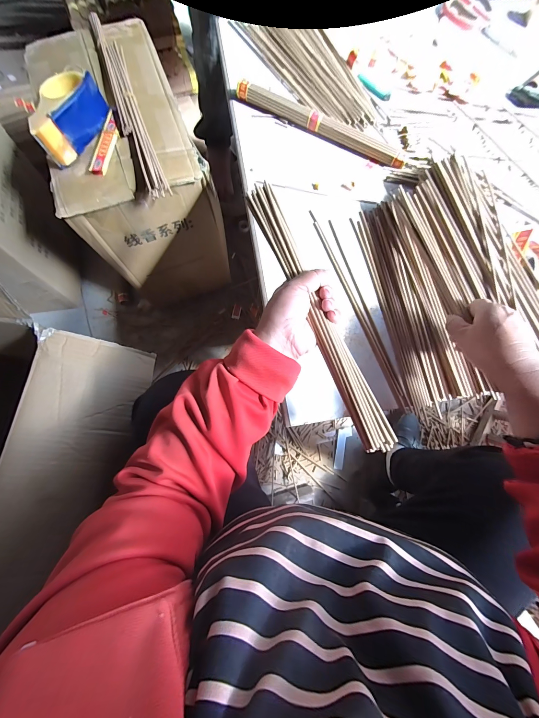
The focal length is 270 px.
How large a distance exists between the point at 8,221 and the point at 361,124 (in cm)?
75.0

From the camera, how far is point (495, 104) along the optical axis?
1.636 ft

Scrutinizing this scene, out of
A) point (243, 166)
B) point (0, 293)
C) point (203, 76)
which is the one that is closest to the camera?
point (0, 293)

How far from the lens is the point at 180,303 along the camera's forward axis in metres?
0.843

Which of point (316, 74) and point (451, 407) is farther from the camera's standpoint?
point (451, 407)

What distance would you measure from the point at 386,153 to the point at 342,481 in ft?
2.455

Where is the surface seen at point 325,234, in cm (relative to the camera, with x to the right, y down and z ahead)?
(8.9, -19.8, 43.5)

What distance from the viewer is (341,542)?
0.211m

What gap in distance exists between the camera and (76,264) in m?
0.844

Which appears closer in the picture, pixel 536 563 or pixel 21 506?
pixel 536 563

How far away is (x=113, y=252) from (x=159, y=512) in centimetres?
57.0

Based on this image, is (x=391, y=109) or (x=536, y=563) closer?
(x=536, y=563)

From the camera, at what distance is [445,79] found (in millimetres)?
511

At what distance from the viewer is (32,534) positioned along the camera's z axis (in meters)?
0.365

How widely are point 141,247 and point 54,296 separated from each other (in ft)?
1.176

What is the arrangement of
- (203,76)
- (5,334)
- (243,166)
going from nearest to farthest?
1. (243,166)
2. (5,334)
3. (203,76)

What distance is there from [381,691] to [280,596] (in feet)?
0.209

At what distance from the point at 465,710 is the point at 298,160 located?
2.009 ft

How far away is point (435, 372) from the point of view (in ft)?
1.256

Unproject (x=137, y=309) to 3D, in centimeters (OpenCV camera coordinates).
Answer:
(-40.7, -15.2, 84.7)

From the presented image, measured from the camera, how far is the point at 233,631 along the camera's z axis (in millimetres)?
142

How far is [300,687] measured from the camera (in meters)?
0.134

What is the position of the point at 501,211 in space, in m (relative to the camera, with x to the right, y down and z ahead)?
(0.391, -0.249, 0.462)
